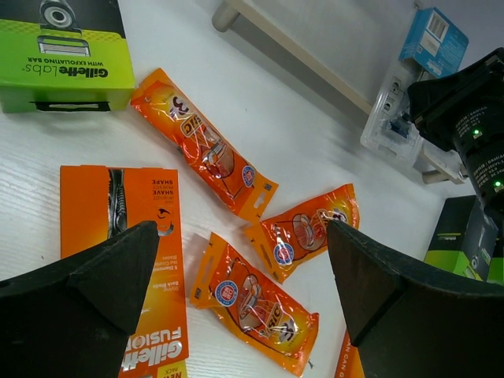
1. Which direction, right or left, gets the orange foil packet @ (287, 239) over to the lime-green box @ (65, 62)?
left
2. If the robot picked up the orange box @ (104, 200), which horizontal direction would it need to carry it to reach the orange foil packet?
right
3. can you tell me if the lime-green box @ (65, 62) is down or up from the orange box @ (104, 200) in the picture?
up
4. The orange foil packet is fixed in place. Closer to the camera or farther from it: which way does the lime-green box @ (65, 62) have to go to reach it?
farther
